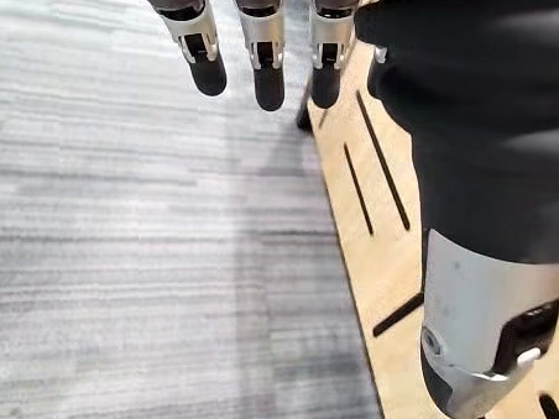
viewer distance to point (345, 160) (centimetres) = 76.8
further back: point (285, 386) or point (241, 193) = point (241, 193)
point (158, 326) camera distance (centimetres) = 67.1
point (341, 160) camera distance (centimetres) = 78.1
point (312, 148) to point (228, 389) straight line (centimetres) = 58.8
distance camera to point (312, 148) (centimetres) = 97.0
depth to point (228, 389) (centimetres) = 64.5
